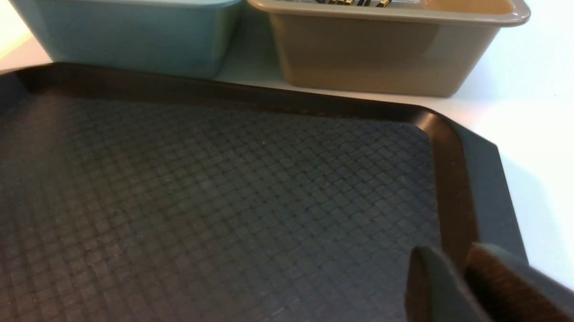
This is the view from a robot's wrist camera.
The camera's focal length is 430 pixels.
The picture puts the surface at column 58, row 41 at a depth of 0.390 meters.
Depth comparison of the black tray @ column 452, row 186 and the surface at column 220, row 143: the farther is the surface at column 220, row 143.
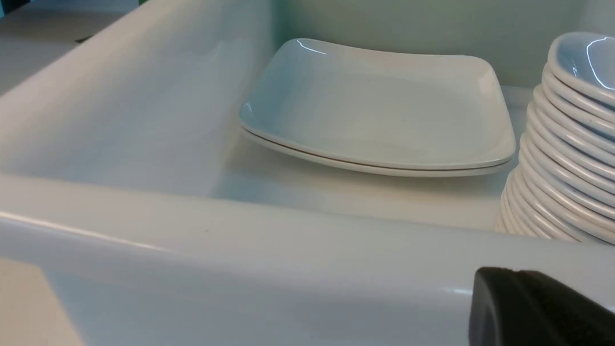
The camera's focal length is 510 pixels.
The picture puts the deep white plastic tub @ column 183, row 230 at a depth of 0.151 meters.
Depth comparison of the surface at column 127, row 147 and the surface at column 492, row 205: the farther is the surface at column 492, row 205.
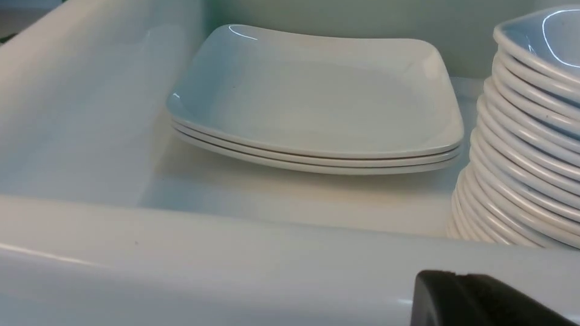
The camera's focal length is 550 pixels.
The picture puts the deep white tub @ column 105, row 243 at a depth of 0.151 meters.
Depth comparison of the surface at column 511, row 113 and the surface at column 470, row 323: the farther is the surface at column 511, row 113.
